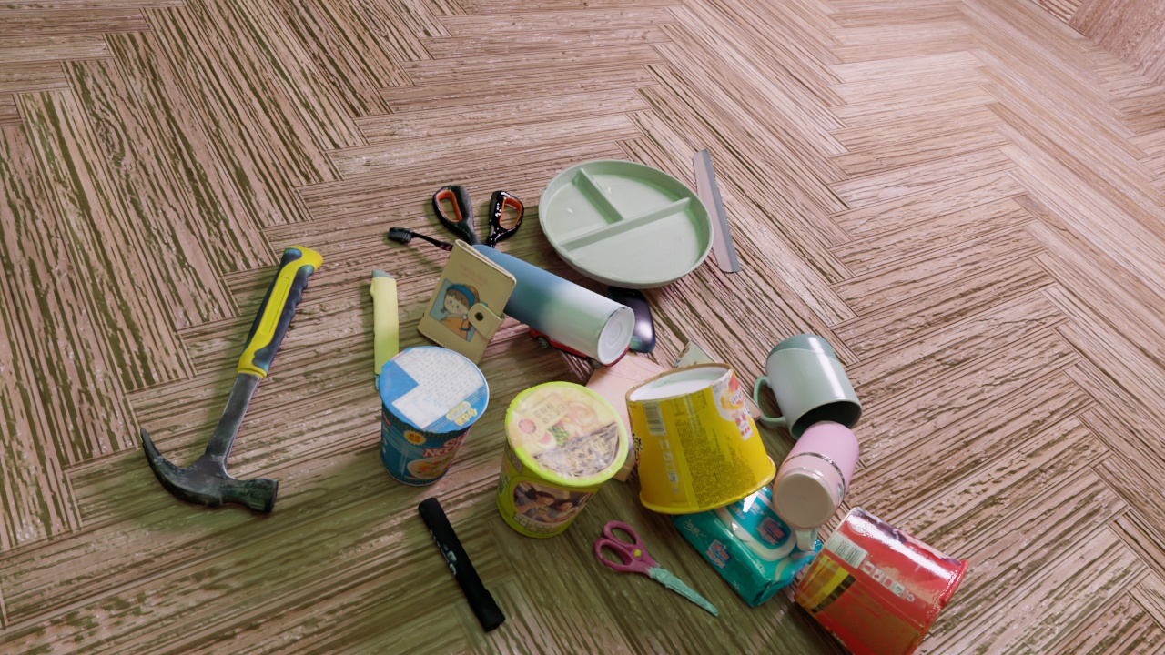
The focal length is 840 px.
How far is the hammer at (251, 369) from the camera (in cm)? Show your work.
Opposite edges: (303, 246), (252, 511)
Real span across the view ≈ 26.5 cm
Span in pixels = √((303 - 252)² + (511 - 246)²) = 270 px
Distance from the camera = focal length · real span / span in pixels = 840 · 26.5 / 270 = 82.4 cm
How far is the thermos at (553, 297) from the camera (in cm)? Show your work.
Opposite edges: (473, 247), (635, 320)
Real span across the view ≈ 19.2 cm
Span in pixels = √((635 - 473)² + (320 - 247)²) = 178 px
Distance from the camera = focal length · real span / span in pixels = 840 · 19.2 / 178 = 90.6 cm
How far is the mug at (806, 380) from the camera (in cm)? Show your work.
Opposite edges: (803, 333), (849, 428)
Real span across the view ≈ 12.2 cm
Span in pixels = √((849 - 803)² + (428 - 333)²) = 106 px
Distance from the camera = focal length · real span / span in pixels = 840 · 12.2 / 106 = 96.7 cm
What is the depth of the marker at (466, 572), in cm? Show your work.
Opposite edges: (423, 500), (497, 628)
Real span across the view ≈ 13.1 cm
Span in pixels = √((497 - 423)² + (628 - 500)²) = 148 px
Distance from the camera = focal length · real span / span in pixels = 840 · 13.1 / 148 = 74.4 cm
